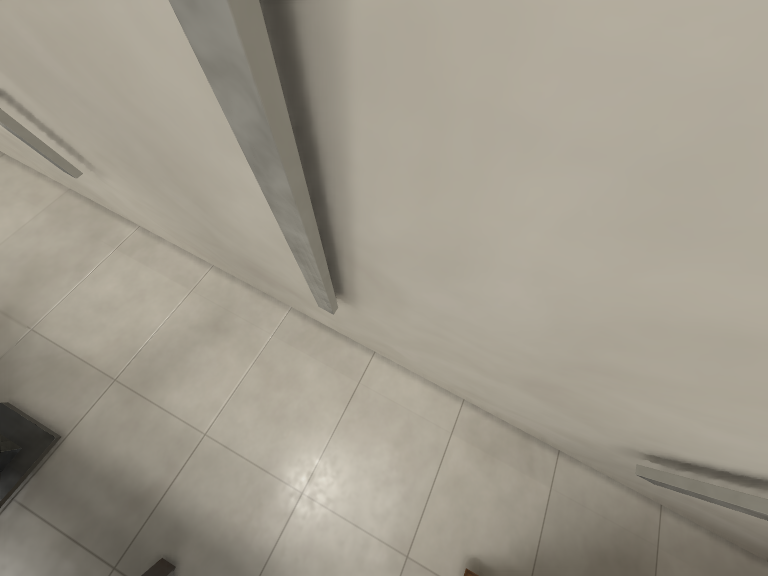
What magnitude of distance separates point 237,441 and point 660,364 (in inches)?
67.89

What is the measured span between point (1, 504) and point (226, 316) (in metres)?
1.23

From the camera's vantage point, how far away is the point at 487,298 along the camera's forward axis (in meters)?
0.48

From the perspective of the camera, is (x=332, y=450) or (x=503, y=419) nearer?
(x=332, y=450)

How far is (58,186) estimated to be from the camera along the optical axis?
1.87 m

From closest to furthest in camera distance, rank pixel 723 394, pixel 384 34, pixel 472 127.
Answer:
pixel 384 34, pixel 472 127, pixel 723 394

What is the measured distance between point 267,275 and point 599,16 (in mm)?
1257

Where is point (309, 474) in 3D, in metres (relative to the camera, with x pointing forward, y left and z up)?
(1.407, 0.389, -0.975)

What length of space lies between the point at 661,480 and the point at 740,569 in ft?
5.32

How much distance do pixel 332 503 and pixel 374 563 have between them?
32.7cm

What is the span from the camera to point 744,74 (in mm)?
148

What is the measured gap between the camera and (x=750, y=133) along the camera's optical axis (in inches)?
6.50

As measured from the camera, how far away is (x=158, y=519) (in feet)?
4.24

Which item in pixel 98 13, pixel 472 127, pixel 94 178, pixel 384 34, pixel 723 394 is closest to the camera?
pixel 384 34

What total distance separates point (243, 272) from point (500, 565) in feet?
6.53

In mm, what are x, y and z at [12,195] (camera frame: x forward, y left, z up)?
(1820, 2513, 626)

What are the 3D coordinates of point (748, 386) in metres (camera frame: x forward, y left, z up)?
(0.357, -0.483, -0.131)

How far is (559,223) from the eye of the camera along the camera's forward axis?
0.924ft

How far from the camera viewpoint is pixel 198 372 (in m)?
1.53

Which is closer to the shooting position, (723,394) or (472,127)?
(472,127)

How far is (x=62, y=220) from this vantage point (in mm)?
1787

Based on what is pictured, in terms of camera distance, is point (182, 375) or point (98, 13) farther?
point (182, 375)

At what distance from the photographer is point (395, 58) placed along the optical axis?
22.2 centimetres
